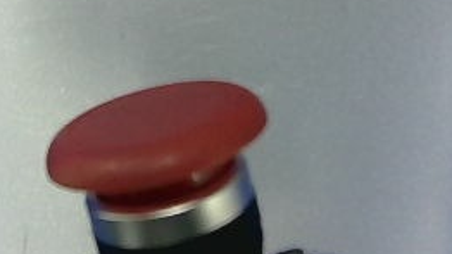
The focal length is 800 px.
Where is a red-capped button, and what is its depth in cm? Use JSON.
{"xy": [161, 137], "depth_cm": 14.3}
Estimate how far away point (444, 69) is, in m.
0.252
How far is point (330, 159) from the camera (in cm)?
25.7
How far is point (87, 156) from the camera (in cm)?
14.4
